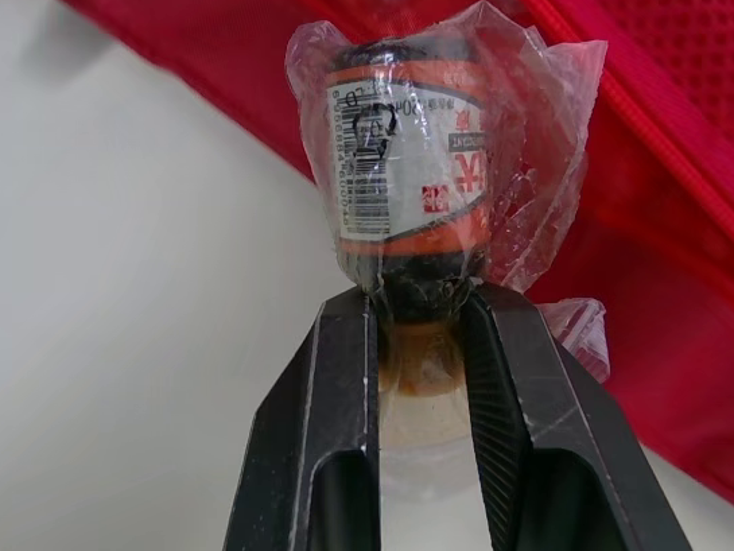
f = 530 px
Could you tell me how far apart the spot at pixel (484, 76) and the small plastic-wrapped bottle @ (408, 178) really are? Report lengths in centimetres. A rough figure will do. Use a full sentence.
Measured in 3D, the distance from the spot at pixel (484, 76) to the small plastic-wrapped bottle @ (408, 178) is 2 centimetres.
Need the camera-distance difference: the spot at pixel (171, 123) minus the small plastic-wrapped bottle @ (408, 178). Report lengths in centimetres. A rough figure will do. Use a full sentence.
In this image, the spot at pixel (171, 123) is behind the small plastic-wrapped bottle @ (408, 178) by roughly 4 centimetres.
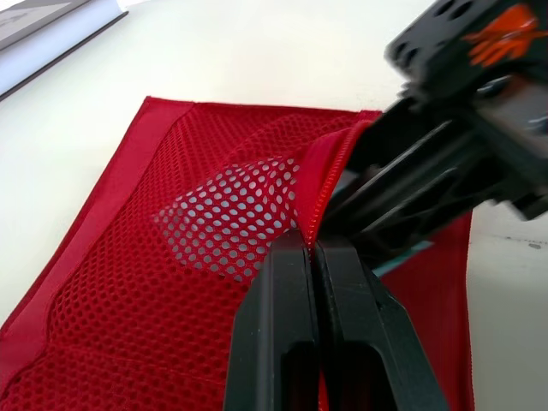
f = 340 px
Could you tell me how far apart the white packet @ (231, 223) and the spot at pixel (272, 285) really are? Report lengths in centimetres. A rough figure will do. Use a full sentence.
Measured in 3D, the distance from the white packet @ (231, 223) to the spot at pixel (272, 285) is 7 centimetres.
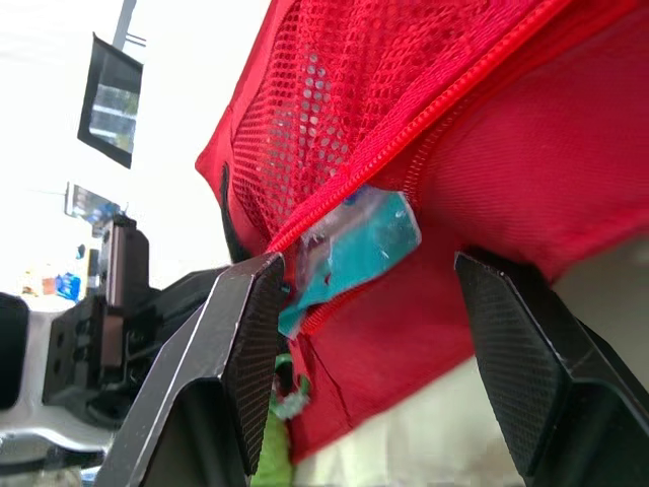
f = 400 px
Could you tell me how far apart the teal packet @ (359, 249) and the spot at pixel (284, 164) really are? Report lengths in centimetres. A rough figure will do. Use a full sentence.
Measured in 3D, the distance from the teal packet @ (359, 249) to the spot at pixel (284, 164) is 4 centimetres.
